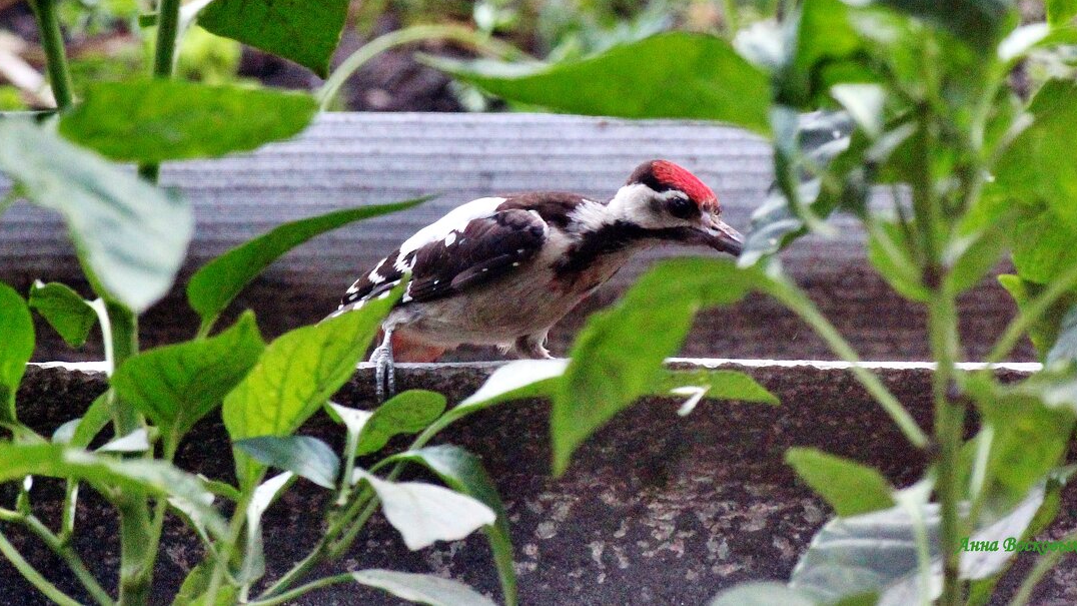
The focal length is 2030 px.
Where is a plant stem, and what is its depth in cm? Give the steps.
Pixel: (946, 438)
Edges: (941, 288), (953, 604)
Apparent span = √((953 − 941)² + (604 − 288)²) = 316 px
Actual span ≈ 12.3 cm
Depth = focal length × actual span / apparent span = 2030 × 12.3 / 316 = 79.0 cm
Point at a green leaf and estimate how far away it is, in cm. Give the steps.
Pixel: (636, 80)
Edges: (427, 61), (768, 83)
Apparent span = √((768 − 427)² + (83 − 61)²) = 342 px
Actual span ≈ 13.1 cm
Depth = focal length × actual span / apparent span = 2030 × 13.1 / 342 = 77.8 cm
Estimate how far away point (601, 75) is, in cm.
77.8
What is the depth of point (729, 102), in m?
0.78
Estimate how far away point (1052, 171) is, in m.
0.81
